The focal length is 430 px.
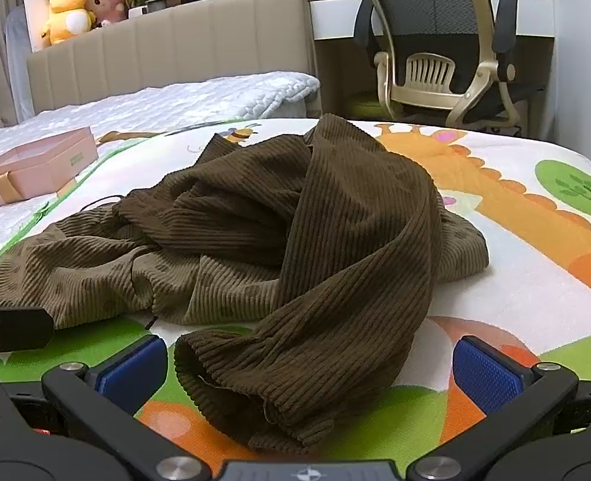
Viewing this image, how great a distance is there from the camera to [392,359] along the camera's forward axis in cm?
20.8

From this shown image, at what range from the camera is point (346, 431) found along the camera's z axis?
200mm

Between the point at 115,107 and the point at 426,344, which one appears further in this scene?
the point at 115,107

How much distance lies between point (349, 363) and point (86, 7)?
262.1 cm

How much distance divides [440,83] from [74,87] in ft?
5.432

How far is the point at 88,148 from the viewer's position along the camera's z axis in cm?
74.3

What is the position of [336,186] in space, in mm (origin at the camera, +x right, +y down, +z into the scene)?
(25, -33, 268)

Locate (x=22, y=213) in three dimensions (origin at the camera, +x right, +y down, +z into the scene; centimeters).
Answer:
(-40.1, -3.7, 55.1)

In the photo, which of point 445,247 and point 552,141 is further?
point 552,141

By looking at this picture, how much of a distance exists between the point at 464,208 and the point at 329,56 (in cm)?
148.1

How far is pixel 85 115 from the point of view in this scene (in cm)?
141.7

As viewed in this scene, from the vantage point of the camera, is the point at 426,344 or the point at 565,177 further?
the point at 565,177

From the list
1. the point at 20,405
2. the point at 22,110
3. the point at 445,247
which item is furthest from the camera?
the point at 22,110

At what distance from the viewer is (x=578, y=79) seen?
117.5cm

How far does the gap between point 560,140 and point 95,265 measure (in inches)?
66.13

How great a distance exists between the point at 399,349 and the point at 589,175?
0.409 m

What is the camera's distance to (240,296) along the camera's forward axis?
0.886 feet

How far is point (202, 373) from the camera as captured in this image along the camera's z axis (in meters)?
0.200

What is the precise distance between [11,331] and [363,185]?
0.722 feet

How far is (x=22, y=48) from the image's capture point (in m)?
2.176

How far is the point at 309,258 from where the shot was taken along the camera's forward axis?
257mm

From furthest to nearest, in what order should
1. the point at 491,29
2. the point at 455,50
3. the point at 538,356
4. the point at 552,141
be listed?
the point at 552,141 > the point at 455,50 > the point at 491,29 > the point at 538,356

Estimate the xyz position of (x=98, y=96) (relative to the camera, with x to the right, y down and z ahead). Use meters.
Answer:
(-0.925, -0.663, 1.819)
